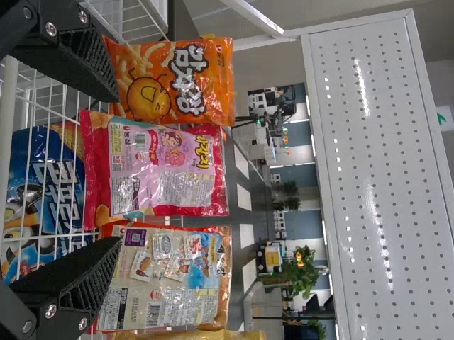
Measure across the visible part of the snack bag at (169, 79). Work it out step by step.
Physical size: about 13.8 cm
Edges: (169, 41), (169, 122)
Size in pixels = 122 - 41 = 81 px
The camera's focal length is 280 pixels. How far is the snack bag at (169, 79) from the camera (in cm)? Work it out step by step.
Distance from the camera = focal length * physical size / size in pixels = 280 * 13.8 / 81 = 47.7 cm
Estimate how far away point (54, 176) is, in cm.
42.0
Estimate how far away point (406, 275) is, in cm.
41.0
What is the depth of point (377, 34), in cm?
48.7
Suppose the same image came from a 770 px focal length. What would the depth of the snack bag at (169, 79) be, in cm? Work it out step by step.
Distance from the camera = focal length * physical size / size in pixels = 770 * 13.8 / 81 = 131.2 cm
